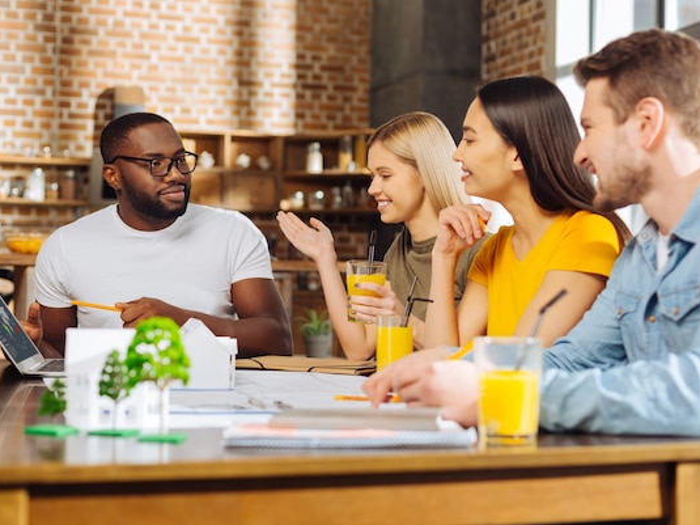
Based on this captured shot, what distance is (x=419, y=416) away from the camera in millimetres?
1318

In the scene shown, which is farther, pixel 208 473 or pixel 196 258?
pixel 196 258

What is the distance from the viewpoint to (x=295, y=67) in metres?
9.70

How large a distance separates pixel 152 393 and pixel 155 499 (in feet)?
1.01

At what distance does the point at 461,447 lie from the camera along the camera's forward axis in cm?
124

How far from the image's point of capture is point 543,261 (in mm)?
2208

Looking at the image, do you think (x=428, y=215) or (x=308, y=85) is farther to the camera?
(x=308, y=85)

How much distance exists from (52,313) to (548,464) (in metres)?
2.15

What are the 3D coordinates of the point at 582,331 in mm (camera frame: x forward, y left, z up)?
(1770, -385, -115)

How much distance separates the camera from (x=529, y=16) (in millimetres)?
8019

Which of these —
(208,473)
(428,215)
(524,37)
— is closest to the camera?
(208,473)

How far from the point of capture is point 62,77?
9.12 meters

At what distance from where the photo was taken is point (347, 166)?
9.11 metres

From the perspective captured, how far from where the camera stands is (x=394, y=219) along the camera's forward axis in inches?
117

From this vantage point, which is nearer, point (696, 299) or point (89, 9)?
point (696, 299)

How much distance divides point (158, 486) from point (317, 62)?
8.88 m

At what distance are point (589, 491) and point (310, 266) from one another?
512 centimetres

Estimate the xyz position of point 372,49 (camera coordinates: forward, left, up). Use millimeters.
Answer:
(9781, -203, 1947)

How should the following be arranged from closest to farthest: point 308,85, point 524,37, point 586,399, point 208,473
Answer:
point 208,473 → point 586,399 → point 524,37 → point 308,85

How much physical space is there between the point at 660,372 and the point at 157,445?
0.63 metres

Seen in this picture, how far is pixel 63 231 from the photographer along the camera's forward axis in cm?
312

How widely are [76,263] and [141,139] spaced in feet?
1.33

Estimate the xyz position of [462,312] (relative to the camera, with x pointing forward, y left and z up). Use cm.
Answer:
(249, -26, -12)
